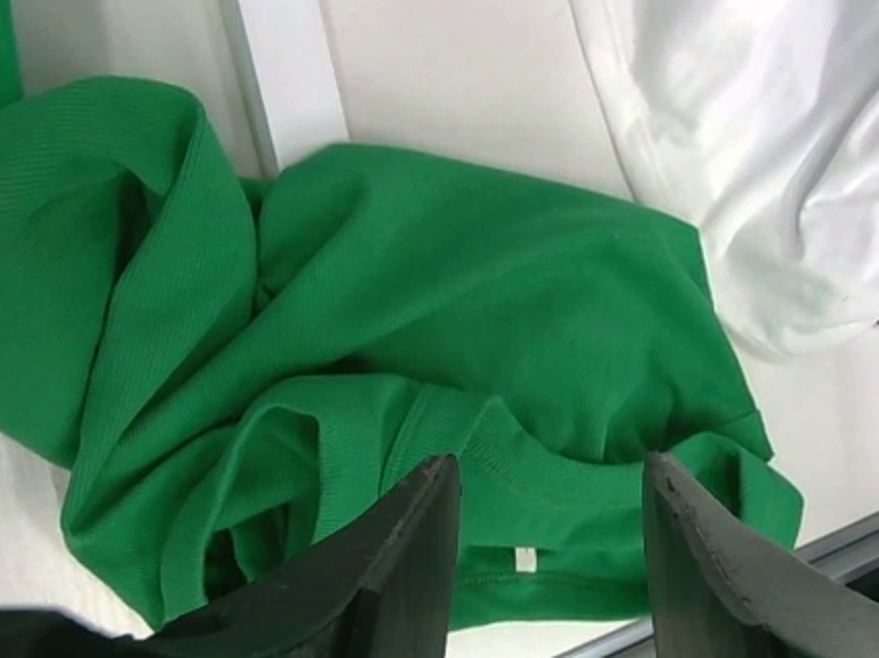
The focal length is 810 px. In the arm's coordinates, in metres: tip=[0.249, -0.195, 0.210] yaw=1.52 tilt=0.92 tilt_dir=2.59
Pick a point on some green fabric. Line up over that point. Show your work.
Green fabric: pixel (240, 355)
Where the gripper would land: (332, 394)
Offset right in the picture ≈ -0.024 m
Offset up in the picture ≈ 0.012 m
Picture right, in the arm's axes = (cos(yaw), sin(yaw)) = (cos(1.52), sin(1.52)) = (0.051, 0.999)
Picture up, in the arm's axes = (-sin(yaw), cos(yaw)) = (-0.999, 0.051)
Move = offset right · picture right + offset up · picture up = -0.024 · (0.051, 0.999) + 0.012 · (-0.999, 0.051) = (-0.013, -0.023) m
Target = tip + move = (0.249, -0.195) + (-0.013, -0.023) = (0.236, -0.218) m
Distance to move = √((-0.013)² + (-0.023)²) = 0.026 m
Lined up already (within 0.02 m)? 0.026 ≥ 0.02, so no
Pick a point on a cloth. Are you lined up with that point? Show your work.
Cloth: pixel (842, 58)
Where the gripper would land: (332, 394)
Offset right in the picture ≈ 0.244 m
Offset up in the picture ≈ 0.141 m
Picture right, in the arm's axes = (cos(yaw), sin(yaw)) = (cos(1.52), sin(1.52)) = (0.051, 0.999)
Picture up, in the arm's axes = (-sin(yaw), cos(yaw)) = (-0.999, 0.051)
Move = offset right · picture right + offset up · picture up = 0.244 · (0.051, 0.999) + 0.141 · (-0.999, 0.051) = (-0.128, 0.251) m
Target = tip + move = (0.249, -0.195) + (-0.128, 0.251) = (0.121, 0.056) m
Distance to move = √((-0.128)² + 0.251²) = 0.282 m
Lined up (within 0.02 m)? 0.282 ≥ 0.02, so no
